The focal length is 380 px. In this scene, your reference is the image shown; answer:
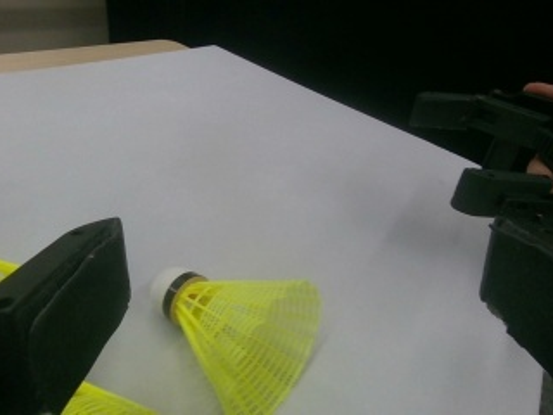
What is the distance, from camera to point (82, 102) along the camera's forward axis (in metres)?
0.348

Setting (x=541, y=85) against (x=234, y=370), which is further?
(x=541, y=85)

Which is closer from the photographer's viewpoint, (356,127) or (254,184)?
(254,184)

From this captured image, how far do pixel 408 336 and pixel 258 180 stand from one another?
0.163 m

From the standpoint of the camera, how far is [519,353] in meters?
0.233

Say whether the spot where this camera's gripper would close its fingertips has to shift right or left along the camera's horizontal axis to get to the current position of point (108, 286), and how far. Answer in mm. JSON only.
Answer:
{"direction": "left", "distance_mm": 41}

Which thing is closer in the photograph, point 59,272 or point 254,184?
point 59,272

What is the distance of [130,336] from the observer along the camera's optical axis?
182 millimetres

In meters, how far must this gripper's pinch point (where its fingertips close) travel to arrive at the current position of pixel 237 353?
0.054

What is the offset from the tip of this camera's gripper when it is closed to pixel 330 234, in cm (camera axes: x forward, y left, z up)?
(16.6, -3.4, -1.2)

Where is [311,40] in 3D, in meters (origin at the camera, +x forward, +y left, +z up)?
(0.828, -0.078, 0.368)

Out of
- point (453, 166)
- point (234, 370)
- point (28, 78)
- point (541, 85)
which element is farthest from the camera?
point (453, 166)

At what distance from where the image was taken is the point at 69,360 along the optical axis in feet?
0.211

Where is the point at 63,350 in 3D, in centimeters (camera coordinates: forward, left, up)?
(6.2, 3.6, -2.4)

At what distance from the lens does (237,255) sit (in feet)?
0.794

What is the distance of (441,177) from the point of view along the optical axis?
39.7 centimetres

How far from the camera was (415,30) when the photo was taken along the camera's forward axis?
0.693 metres

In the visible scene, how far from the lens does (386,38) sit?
72.9 centimetres

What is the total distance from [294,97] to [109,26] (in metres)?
1.166

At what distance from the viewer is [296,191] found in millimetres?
314

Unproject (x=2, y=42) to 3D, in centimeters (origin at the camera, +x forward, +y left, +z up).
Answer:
(125.4, 94.1, 56.8)

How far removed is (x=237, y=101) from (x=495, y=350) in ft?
1.115

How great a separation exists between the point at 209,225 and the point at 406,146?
0.279 meters

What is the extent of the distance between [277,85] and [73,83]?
244 millimetres

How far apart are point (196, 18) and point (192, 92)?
73.7cm

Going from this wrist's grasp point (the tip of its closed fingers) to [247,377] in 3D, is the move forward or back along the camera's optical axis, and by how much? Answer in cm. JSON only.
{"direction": "forward", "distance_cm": 6.0}

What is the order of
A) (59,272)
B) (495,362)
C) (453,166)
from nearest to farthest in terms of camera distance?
(59,272) < (495,362) < (453,166)
